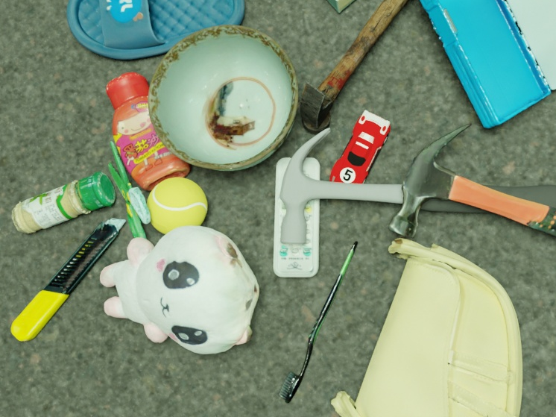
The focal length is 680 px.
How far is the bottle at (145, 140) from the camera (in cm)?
78.6
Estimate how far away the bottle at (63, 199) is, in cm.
78.1
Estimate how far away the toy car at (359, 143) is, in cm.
77.4
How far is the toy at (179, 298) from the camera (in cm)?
72.6
